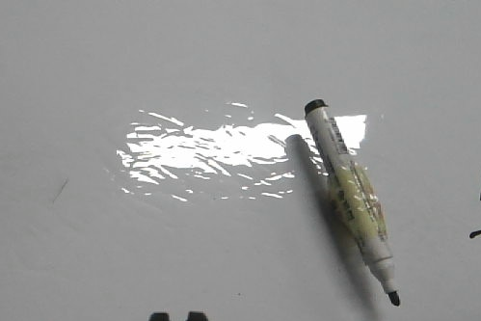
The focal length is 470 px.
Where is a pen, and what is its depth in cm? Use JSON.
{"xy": [356, 202], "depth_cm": 26.9}
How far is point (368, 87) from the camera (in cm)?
32.7
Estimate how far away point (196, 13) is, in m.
0.338
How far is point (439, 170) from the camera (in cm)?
30.1
